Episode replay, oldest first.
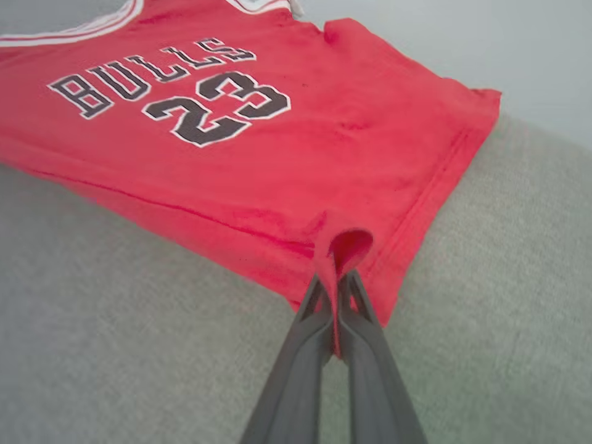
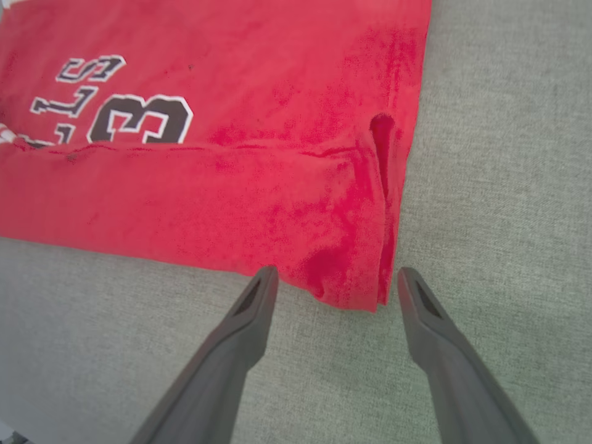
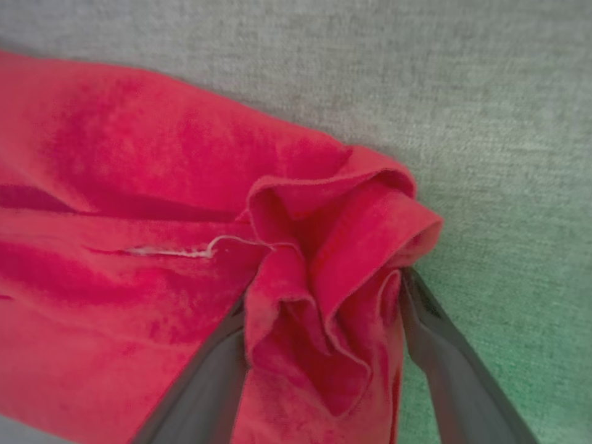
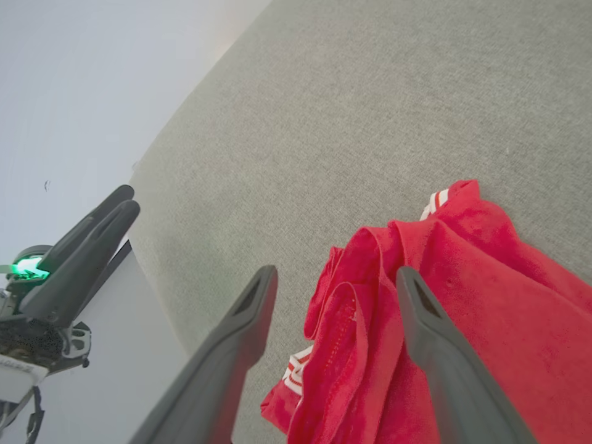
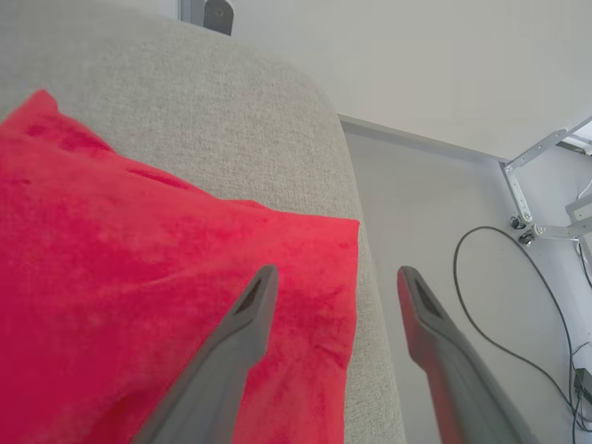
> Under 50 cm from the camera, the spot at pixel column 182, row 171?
Yes.
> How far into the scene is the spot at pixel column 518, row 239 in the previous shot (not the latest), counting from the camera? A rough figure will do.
Somewhere near 16 cm.
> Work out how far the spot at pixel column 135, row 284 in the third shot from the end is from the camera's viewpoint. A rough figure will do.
About 11 cm from the camera.
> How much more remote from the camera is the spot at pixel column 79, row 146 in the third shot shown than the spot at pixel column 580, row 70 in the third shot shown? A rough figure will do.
The spot at pixel column 79, row 146 in the third shot shown is 4 cm farther back.
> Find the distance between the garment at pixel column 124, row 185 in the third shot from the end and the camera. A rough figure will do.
It's about 11 cm away.
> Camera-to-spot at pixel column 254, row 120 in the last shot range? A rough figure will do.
27 cm or so.
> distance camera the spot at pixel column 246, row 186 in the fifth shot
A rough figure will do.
Looks like 23 cm.
